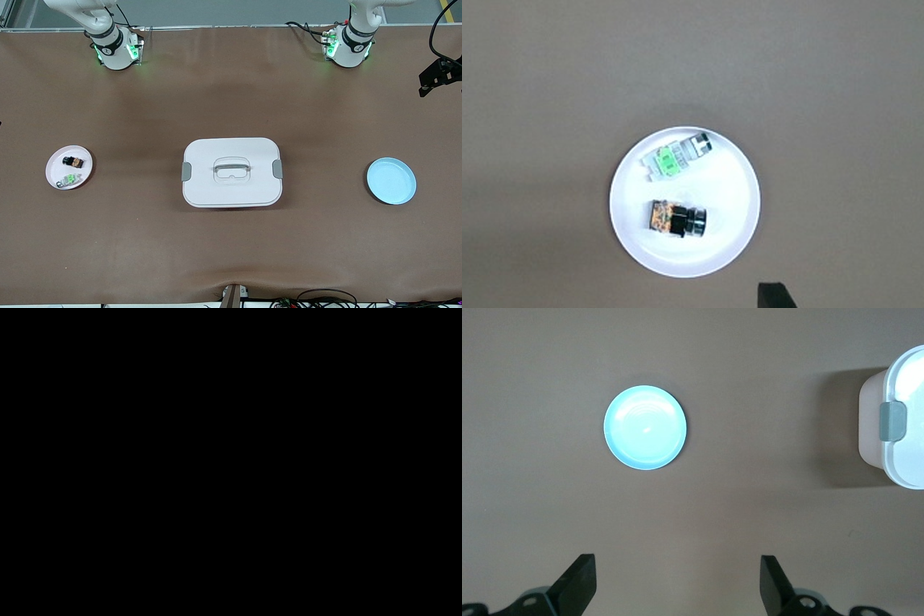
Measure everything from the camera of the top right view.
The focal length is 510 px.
The physical width of the plate at pixel (730,212) comes out to 0.19 m.
The depth of the plate at pixel (730,212) is 0.64 m.
